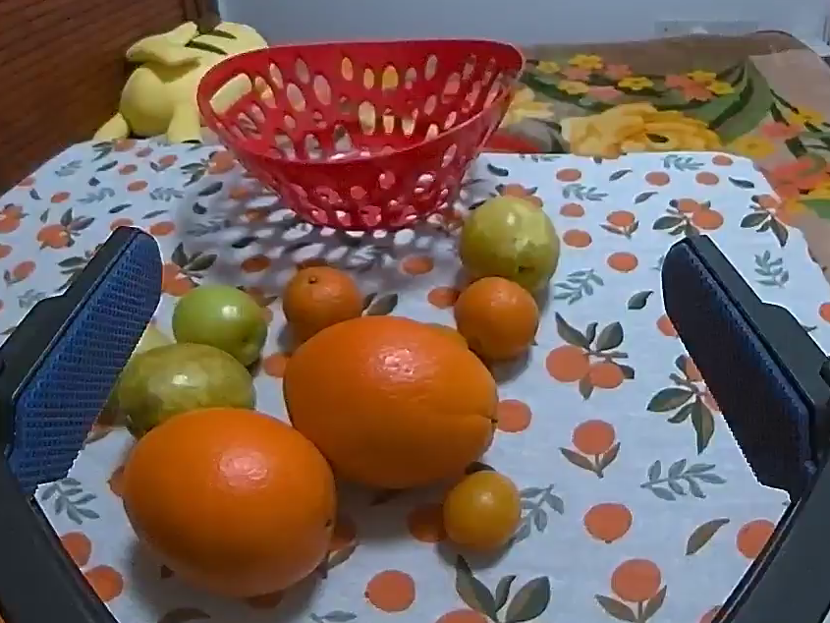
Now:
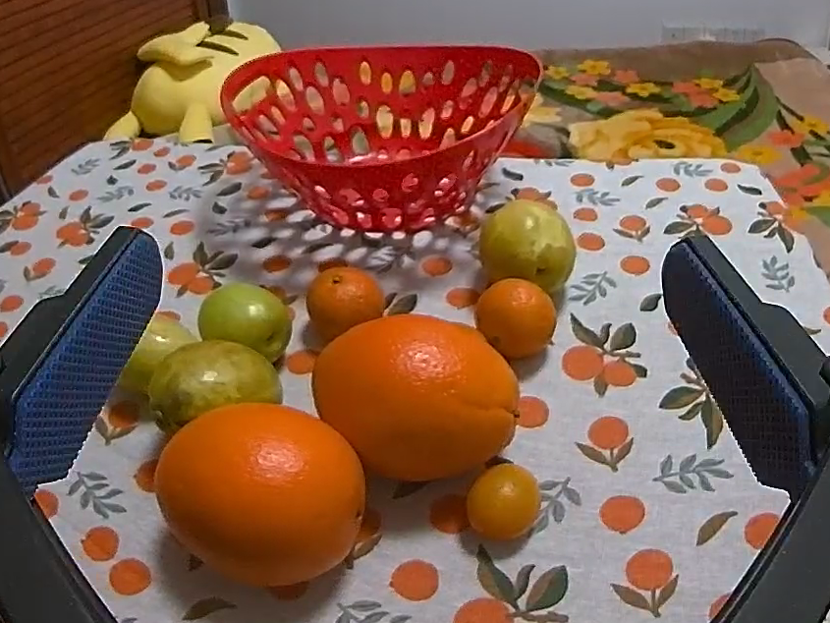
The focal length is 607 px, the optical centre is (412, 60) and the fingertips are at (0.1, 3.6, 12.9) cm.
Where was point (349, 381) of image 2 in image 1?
[319, 386]
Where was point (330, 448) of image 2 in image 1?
[297, 455]
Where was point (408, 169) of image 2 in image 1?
[386, 166]
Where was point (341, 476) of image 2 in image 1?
[308, 484]
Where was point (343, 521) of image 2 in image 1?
[311, 530]
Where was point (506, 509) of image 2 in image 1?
[483, 518]
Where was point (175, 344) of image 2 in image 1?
[147, 347]
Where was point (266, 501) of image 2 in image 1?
[231, 509]
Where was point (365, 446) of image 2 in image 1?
[336, 453]
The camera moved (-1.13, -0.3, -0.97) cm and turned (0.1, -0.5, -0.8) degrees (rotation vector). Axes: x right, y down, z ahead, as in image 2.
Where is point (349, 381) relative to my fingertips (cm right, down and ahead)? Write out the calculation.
In image 1: (319, 386)
Lens distortion: too large to triangulate
Depth by eye ≈ 22.6 cm
Right of the camera ≈ -2.6 cm
Down from the camera ≈ 13.4 cm
Offset = (right, down, depth) − fingertips = (-2.6, 13.4, 22.6) − (0.1, 3.6, 12.9) = (-2.7, 9.8, 9.7) cm
Is that point where the fingertips would close? no
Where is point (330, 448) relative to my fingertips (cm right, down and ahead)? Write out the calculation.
In image 1: (297, 455)
Lens distortion: too large to triangulate
Depth by eye ≈ 19.1 cm
Right of the camera ≈ -3.0 cm
Down from the camera ≈ 14.5 cm
Offset = (right, down, depth) − fingertips = (-3.0, 14.5, 19.1) − (0.1, 3.6, 12.9) = (-3.1, 10.9, 6.2) cm
Is that point where the fingertips would close? no
